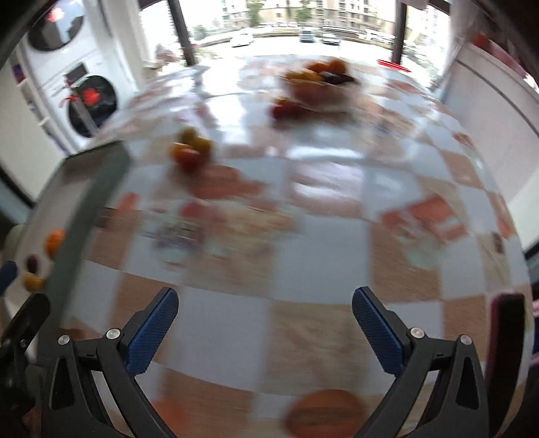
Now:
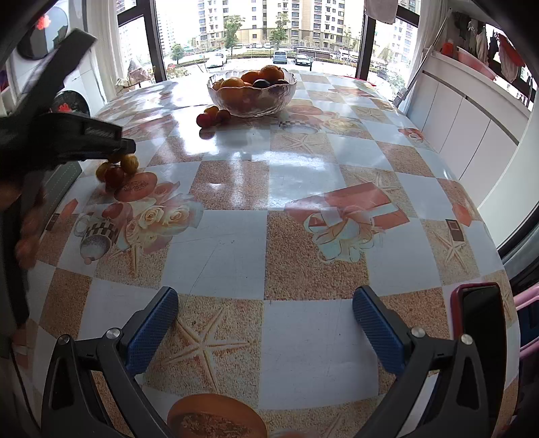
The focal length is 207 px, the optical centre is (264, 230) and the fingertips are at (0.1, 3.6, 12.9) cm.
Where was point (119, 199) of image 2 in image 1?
[199, 196]
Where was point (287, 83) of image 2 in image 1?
[354, 79]
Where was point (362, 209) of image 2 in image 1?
[435, 221]
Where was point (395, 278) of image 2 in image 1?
[456, 284]
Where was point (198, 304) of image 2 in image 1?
[313, 310]
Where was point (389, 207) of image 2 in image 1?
[452, 219]
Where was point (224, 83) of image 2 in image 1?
[297, 76]
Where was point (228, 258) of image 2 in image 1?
[336, 266]
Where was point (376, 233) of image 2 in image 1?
[445, 243]
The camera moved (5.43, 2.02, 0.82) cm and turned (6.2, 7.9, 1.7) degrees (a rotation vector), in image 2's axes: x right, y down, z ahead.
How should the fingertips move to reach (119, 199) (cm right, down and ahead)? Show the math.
Same point in image 1: (199, 196)
Lens distortion: too large to triangulate
Depth: about 16.4 cm
Right of the camera: about -14.0 cm
Down from the camera: about -3.0 cm
From the fingertips = (right, down, depth) - fingertips = (-14.0, -3.0, 16.4) - (0.1, 3.6, 12.9) = (-14.1, -6.6, 3.5) cm
Would closing now pinch that exact spot? no
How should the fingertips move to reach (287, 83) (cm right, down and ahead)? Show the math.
Same point in image 1: (354, 79)
Lens distortion: too large to triangulate
Depth: about 23.3 cm
Right of the camera: about 3.2 cm
Down from the camera: about -20.3 cm
From the fingertips = (right, down, depth) - fingertips = (3.2, -20.3, 23.3) - (0.1, 3.6, 12.9) = (3.1, -23.9, 10.4) cm
Would closing now pinch that exact spot? no
